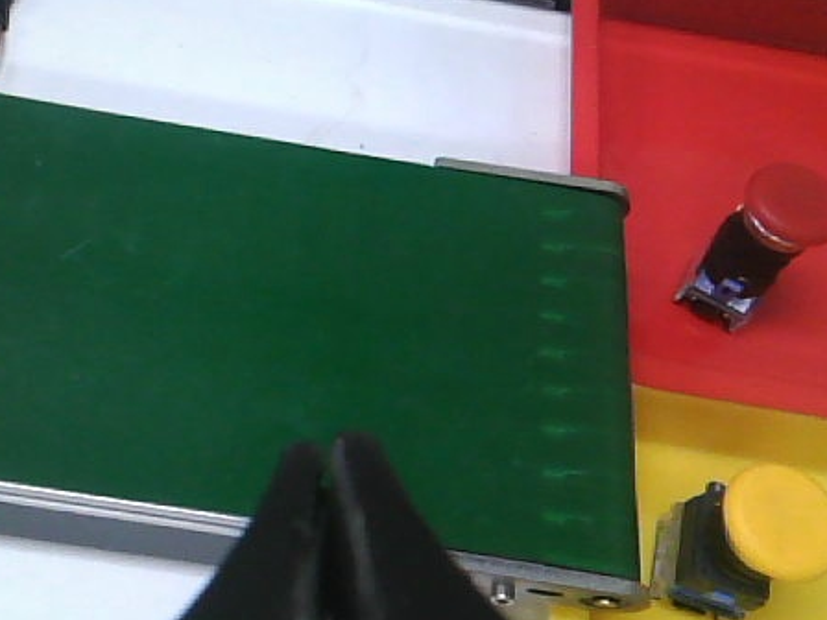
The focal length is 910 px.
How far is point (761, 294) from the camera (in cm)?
39.1
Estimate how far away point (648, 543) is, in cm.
36.0
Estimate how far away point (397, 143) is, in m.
0.45
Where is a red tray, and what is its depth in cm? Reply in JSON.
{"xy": [719, 72], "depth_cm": 49.4}
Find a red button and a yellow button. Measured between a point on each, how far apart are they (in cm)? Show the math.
Red button: pixel (796, 205), depth ≈ 35.7 cm
Yellow button: pixel (783, 524), depth ≈ 29.0 cm
Offset in the image plane ≈ 11.2 cm
Depth offset = 35.7 - 29.0 = 6.7 cm
Total distance = √(offset in the image plane² + depth offset²) = √(11.2² + 6.7²) = 13.1 cm
